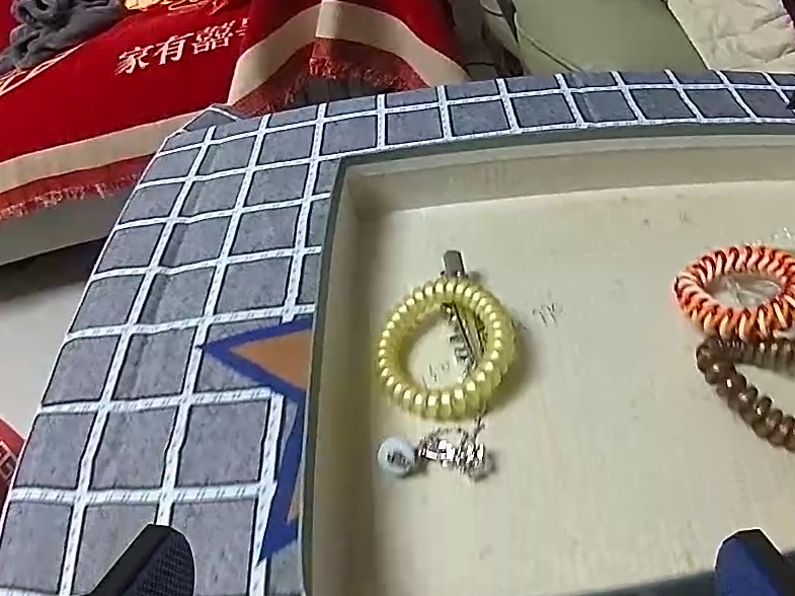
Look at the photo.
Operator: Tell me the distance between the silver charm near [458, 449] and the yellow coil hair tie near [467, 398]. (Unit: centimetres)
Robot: 1.7 cm
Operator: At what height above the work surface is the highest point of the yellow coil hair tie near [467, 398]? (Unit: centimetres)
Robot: 2.0 cm
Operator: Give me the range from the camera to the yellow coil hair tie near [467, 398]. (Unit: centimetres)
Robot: 20.9 cm
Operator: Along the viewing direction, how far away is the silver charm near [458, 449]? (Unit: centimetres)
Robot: 20.4 cm
